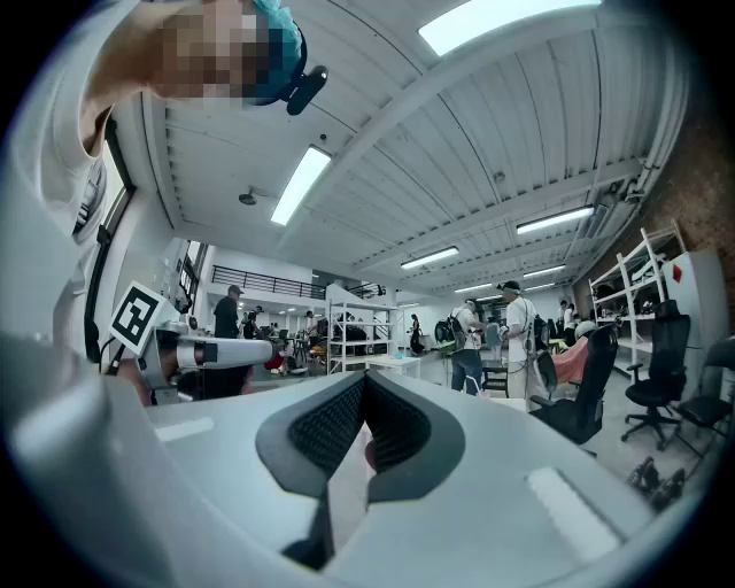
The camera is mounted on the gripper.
How far does the surface at <349, 362> lie from the point of view of this shot? Give it in m. Just the number.
3.20
quick q: the surface at <450, 208> under 5.6m from the cam? Yes or no?
Yes
What distance separates the surface at <258, 206> from the surface at <423, 152>? Give it in m. Just the number.
2.28
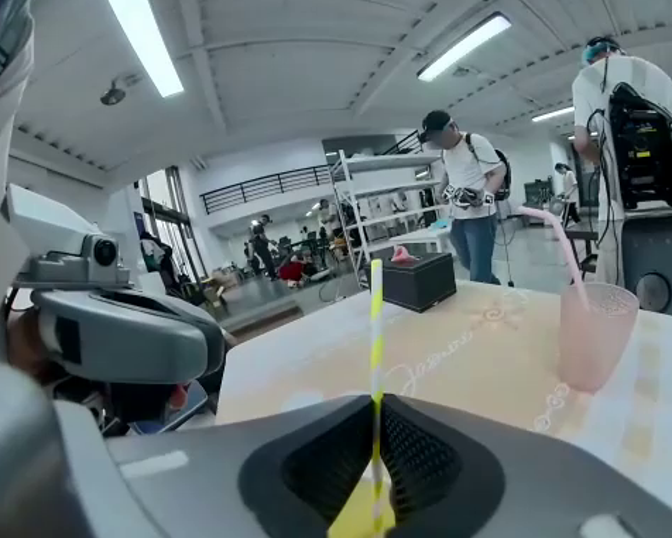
How far does the surface at <436, 283> lie from the point of view of this shot? Give it in m. Just the number.
0.41
quick q: the surface at <496, 374> under 0.1m from the cam? Yes or no?
No
What distance separates the surface at <496, 374> from the surface at <545, 269>? Give it in m. Just the number.
3.00
